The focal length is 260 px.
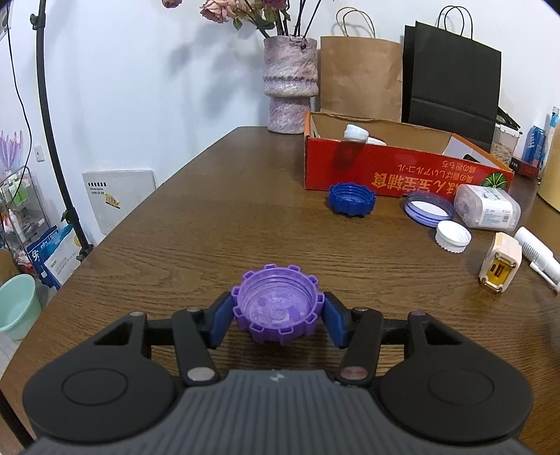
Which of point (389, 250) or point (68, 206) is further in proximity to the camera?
point (68, 206)

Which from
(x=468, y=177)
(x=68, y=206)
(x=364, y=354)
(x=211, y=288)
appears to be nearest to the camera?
(x=364, y=354)

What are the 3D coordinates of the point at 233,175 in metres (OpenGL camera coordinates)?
(-0.067, 0.087, -0.377)

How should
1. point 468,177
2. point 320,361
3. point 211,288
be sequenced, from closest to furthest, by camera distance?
point 320,361 → point 211,288 → point 468,177

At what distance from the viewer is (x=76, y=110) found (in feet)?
2.386

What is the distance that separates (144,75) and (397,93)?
0.747 m

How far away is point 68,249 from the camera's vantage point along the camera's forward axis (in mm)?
973

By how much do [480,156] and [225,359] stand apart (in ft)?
1.633

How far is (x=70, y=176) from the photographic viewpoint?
91.6 centimetres

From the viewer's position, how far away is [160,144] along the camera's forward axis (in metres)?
0.779

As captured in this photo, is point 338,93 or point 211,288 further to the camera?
point 338,93

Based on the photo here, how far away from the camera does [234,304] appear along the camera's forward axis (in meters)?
0.140

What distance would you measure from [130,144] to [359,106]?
0.768 m

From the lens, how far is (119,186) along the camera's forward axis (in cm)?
89.1

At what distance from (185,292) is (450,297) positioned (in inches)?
8.48

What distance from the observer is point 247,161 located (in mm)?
427

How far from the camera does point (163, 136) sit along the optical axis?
0.760 meters

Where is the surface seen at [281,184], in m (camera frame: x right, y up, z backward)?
(0.005, 0.067, -0.349)

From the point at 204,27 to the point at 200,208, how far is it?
2.023 feet

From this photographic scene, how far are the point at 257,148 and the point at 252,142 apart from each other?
0.160ft

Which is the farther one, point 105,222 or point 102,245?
point 105,222

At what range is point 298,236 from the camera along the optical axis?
0.251 metres

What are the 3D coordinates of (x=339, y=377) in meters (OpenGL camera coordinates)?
(0.016, -0.037, -0.059)
